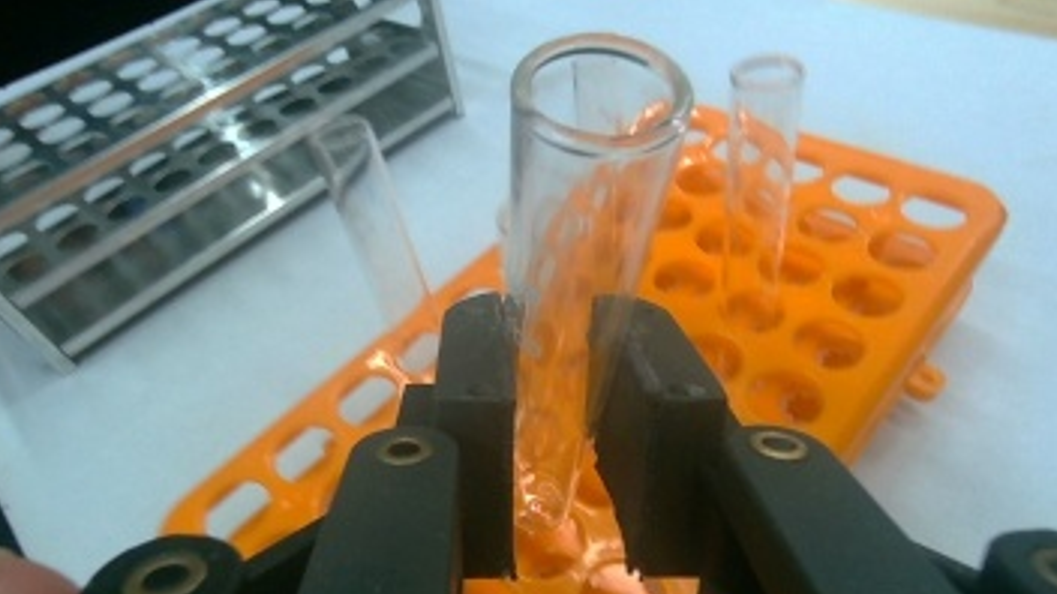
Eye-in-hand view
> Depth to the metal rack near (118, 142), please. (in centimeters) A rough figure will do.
Around 26 cm
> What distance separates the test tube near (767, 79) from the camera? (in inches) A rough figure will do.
Around 5 in
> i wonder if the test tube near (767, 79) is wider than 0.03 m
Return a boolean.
False
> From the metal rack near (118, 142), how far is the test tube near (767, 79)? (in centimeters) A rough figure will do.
Around 24 cm
